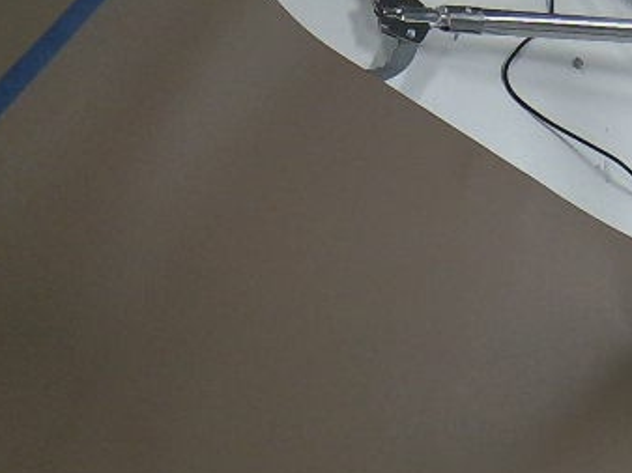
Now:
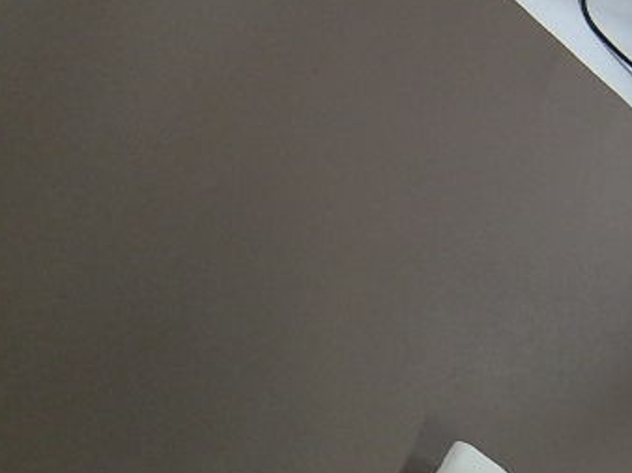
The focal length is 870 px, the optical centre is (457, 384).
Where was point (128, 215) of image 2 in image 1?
[139, 352]
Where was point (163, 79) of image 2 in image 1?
[152, 238]
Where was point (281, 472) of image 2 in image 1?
out of view
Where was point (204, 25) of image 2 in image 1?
[179, 187]
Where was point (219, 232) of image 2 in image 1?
[212, 353]
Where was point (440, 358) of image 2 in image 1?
[401, 423]
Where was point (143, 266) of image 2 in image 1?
[156, 390]
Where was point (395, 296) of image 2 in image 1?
[358, 379]
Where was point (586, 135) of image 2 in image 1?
[505, 215]
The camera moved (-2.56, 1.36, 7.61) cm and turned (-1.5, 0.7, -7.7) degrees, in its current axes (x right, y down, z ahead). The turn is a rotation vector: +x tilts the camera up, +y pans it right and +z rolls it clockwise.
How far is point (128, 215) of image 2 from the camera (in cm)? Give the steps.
Match in image 1: (139, 352)
Lens distortion: small
With the camera's turn undone = (139, 352) rotated by (1.5, -0.7, 7.7) degrees = (135, 286)
Disparity in y = 286 − 215 = 71 px
Pixels from centre = 286 − 384 = -98 px
Depth = (focal length × move down − pixels from centre × move ahead) ÷ disparity = (870 × 1.36 − (-98) × 7.61) ÷ 71 = (1183.2 − (-745.78)) ÷ 71 = 1928.98 ÷ 71 = 27.2 cm
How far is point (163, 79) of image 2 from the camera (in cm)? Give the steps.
Match in image 1: (152, 238)
Lens distortion: small
With the camera's turn undone = (152, 238) rotated by (1.5, -0.7, 7.7) degrees = (162, 173)
Disparity in y = 173 − 79 = 94 px
Pixels from centre = 173 − 384 = -211 px
Depth = (focal length × move down − pixels from centre × move ahead) ÷ disparity = (870 × 1.36 − (-211) × 7.61) ÷ 94 = (1183.2 − (-1605.71)) ÷ 94 = 2788.91 ÷ 94 = 29.7 cm
